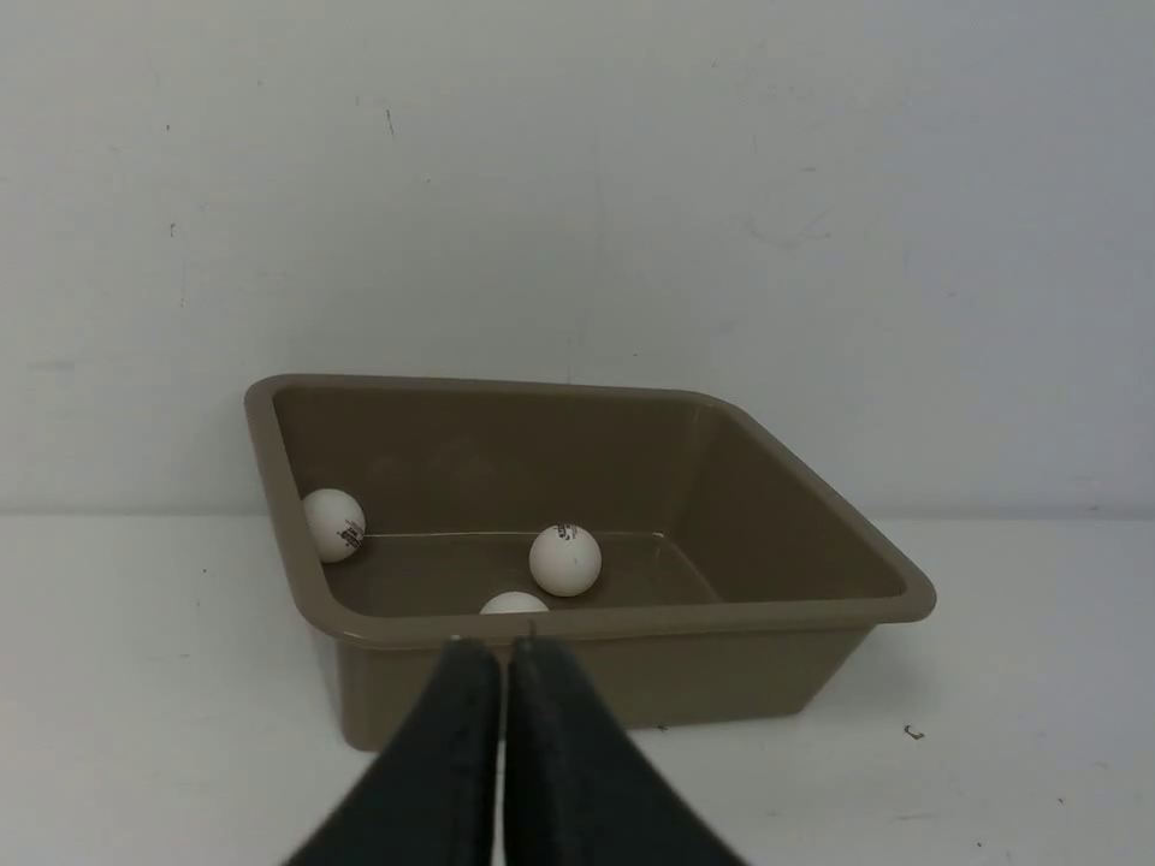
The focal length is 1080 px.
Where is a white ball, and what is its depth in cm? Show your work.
Pixel: (567, 555)
Edge pixels: (529, 559), (600, 559)
Size in pixels = 600 − 529 = 71 px
Real size ≈ 3.8 cm
Distance = focal length × real size / size in pixels = 1080 × 3.8 / 71 = 57.8 cm
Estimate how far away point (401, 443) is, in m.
0.591
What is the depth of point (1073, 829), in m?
0.537
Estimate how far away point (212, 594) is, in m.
0.556
